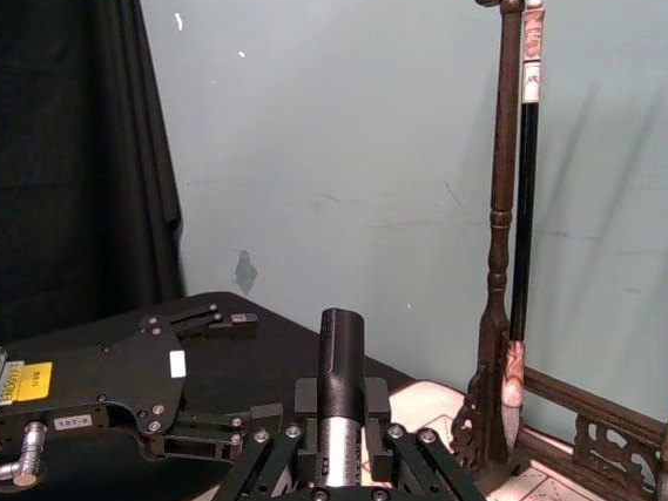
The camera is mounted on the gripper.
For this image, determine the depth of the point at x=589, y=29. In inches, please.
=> 12.7 in
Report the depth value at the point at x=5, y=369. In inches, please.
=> 9.9 in
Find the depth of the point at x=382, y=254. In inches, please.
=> 20.4 in
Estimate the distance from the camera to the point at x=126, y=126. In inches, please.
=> 32.0 in
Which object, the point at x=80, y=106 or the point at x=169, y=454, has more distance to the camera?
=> the point at x=80, y=106
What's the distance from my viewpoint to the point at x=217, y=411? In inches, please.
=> 17.8 in
